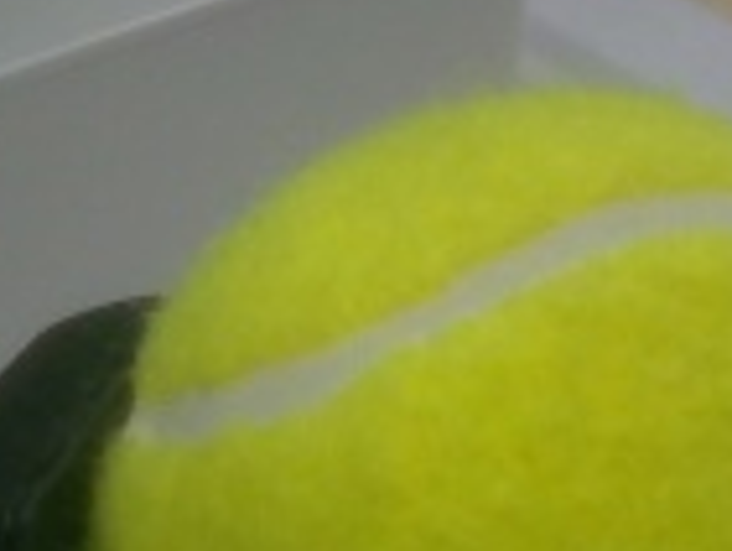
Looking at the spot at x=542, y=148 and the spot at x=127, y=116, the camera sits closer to the spot at x=542, y=148.
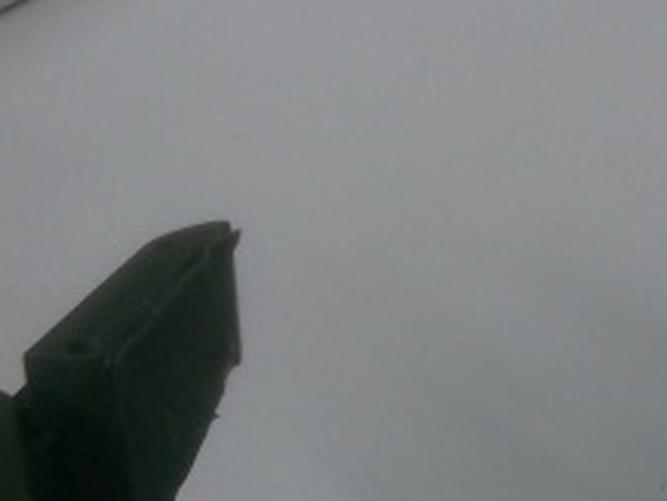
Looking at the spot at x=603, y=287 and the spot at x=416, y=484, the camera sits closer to the spot at x=416, y=484.
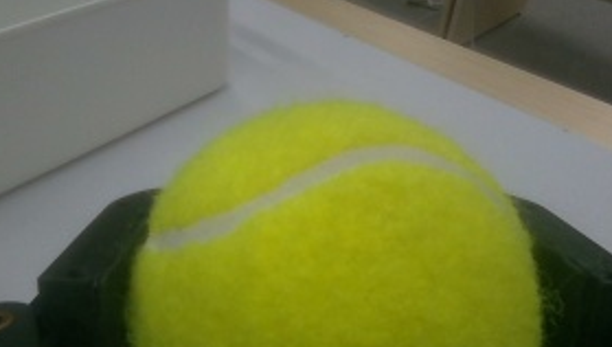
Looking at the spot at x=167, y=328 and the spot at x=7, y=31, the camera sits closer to the spot at x=167, y=328.
